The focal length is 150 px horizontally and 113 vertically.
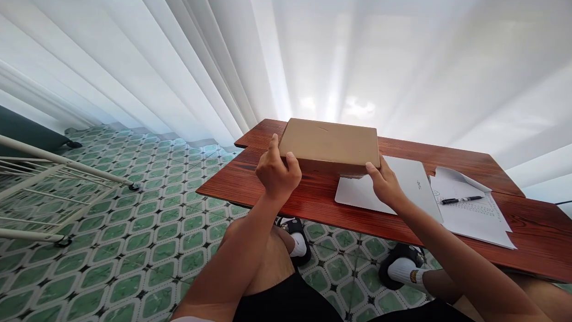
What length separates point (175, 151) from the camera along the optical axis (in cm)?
138.2

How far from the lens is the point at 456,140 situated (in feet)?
1.522

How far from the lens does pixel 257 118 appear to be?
0.713m

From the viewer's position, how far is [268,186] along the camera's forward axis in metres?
0.289

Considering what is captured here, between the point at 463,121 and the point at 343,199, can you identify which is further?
the point at 463,121

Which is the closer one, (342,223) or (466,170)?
(342,223)

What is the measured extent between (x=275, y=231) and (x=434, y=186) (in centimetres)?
50.0

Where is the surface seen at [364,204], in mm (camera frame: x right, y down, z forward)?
(195, 146, 328)

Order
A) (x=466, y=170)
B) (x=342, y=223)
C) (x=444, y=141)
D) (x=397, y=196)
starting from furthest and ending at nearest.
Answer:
(x=444, y=141) → (x=466, y=170) → (x=342, y=223) → (x=397, y=196)

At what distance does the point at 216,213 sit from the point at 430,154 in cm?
111.7

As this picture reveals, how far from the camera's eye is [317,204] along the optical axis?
1.188 feet

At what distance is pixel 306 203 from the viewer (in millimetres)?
373

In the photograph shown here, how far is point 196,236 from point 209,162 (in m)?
0.635

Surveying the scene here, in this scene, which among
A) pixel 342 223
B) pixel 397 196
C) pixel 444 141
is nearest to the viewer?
pixel 397 196

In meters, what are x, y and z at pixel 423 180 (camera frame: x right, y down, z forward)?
(0.410, 0.079, 0.355)

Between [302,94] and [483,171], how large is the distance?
0.769 m

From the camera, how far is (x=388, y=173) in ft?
0.800

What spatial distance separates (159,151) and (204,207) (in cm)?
81.7

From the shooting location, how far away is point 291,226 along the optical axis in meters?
0.724

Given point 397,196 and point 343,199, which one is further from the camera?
point 343,199

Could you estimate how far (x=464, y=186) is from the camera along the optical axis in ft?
1.117

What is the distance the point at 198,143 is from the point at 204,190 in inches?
34.94

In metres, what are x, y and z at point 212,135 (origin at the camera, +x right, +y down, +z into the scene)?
(-0.443, -0.208, 1.046)
